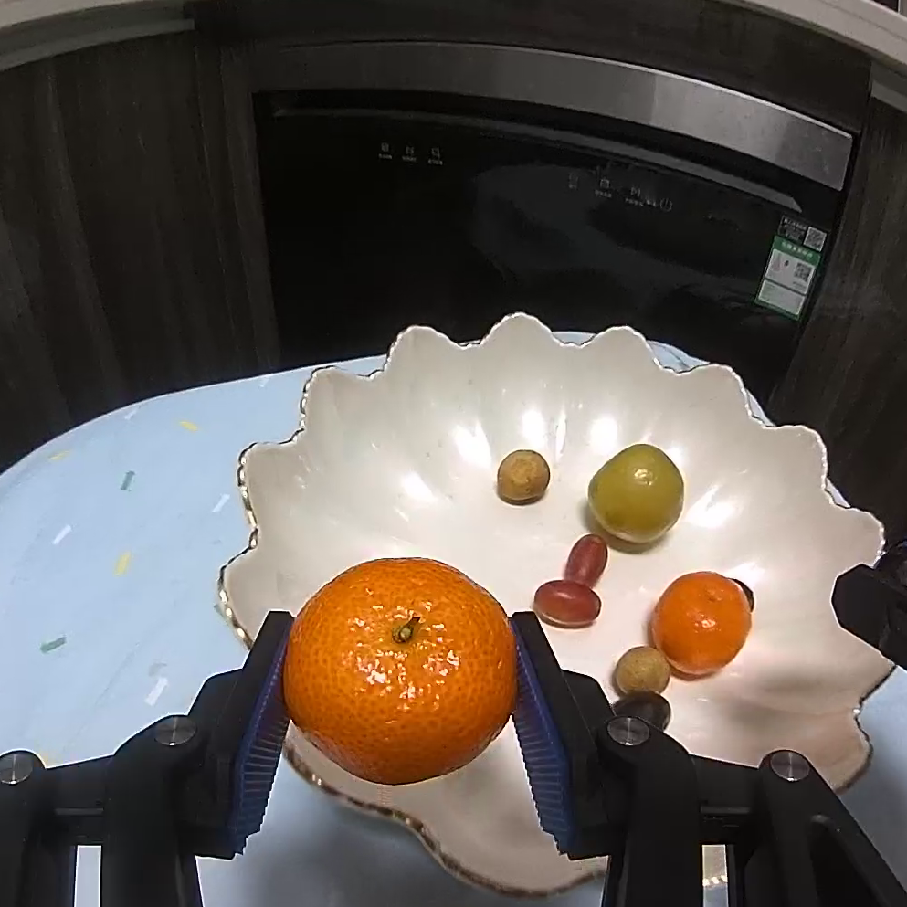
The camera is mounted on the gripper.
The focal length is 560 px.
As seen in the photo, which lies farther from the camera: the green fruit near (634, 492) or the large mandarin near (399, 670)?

Probably the green fruit.

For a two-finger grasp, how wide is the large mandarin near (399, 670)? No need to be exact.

Maybe 42 mm.

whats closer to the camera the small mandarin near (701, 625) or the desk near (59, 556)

Pretty sure it's the small mandarin.

